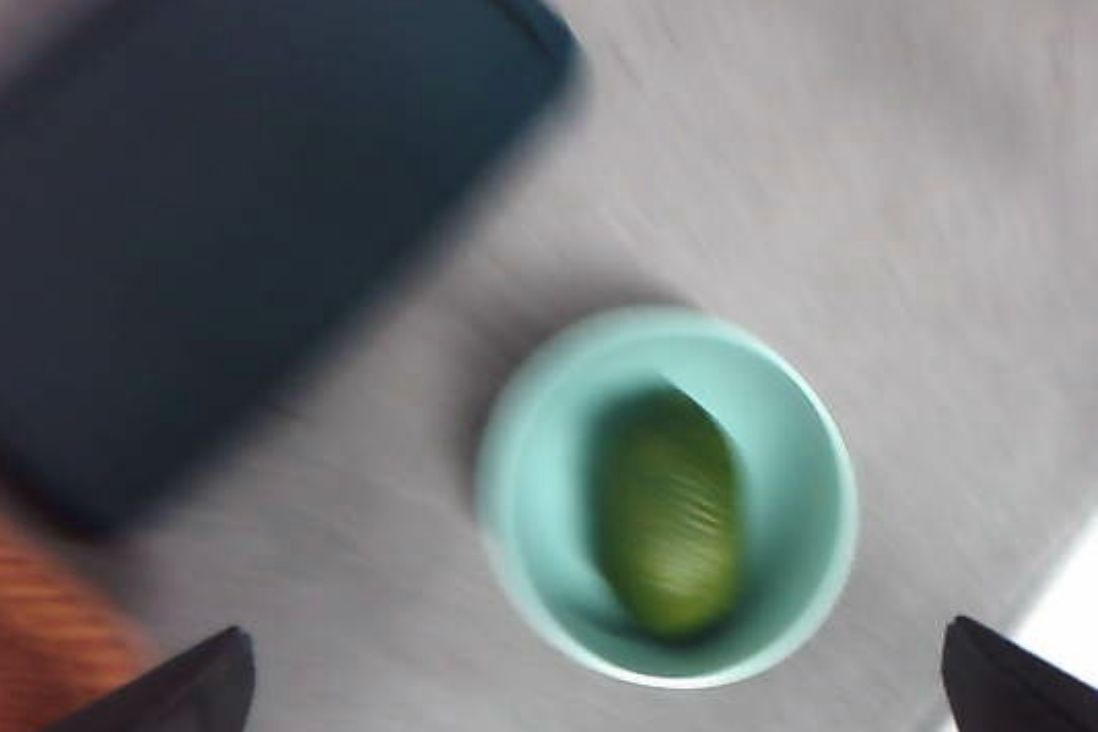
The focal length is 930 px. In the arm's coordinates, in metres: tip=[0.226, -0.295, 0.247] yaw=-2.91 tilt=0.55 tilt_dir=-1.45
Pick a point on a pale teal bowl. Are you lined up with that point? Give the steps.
Pale teal bowl: at (800, 493)
Spot straight below the gripper: (568, 624)
Error right in the picture ≈ 0.081 m
Error up in the picture ≈ 0.044 m
Picture right, in the arm's axes = (cos(yaw), sin(yaw)) = (cos(-2.91), sin(-2.91)) = (-0.973, -0.230)
Picture up, in the arm's axes = (-sin(yaw), cos(yaw)) = (0.230, -0.973)
Move = error right × picture right + error up × picture up = 0.081 × (-0.973, -0.230) + 0.044 × (0.230, -0.973) = (-0.069, -0.061) m
Goal = tip + move = (0.226, -0.295) + (-0.069, -0.061) = (0.157, -0.356) m
Distance to move = √((-0.069)² + (-0.061)²) = 0.092 m
Lined up (within 0.02 m)? 0.092 ≥ 0.02, so no
